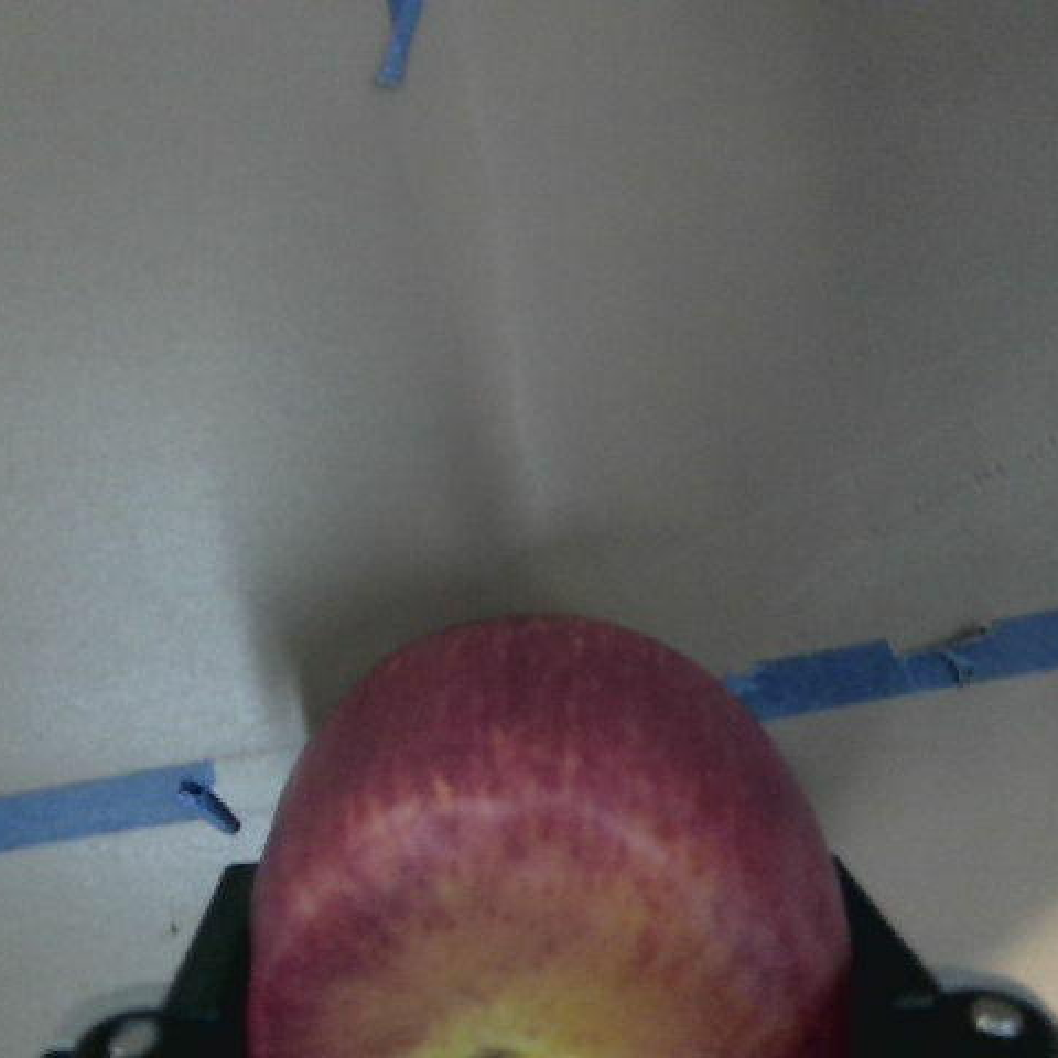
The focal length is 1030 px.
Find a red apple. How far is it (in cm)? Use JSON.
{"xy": [545, 849], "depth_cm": 11.2}
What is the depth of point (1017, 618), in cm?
16.0
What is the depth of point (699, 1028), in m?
0.112
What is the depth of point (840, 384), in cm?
15.3
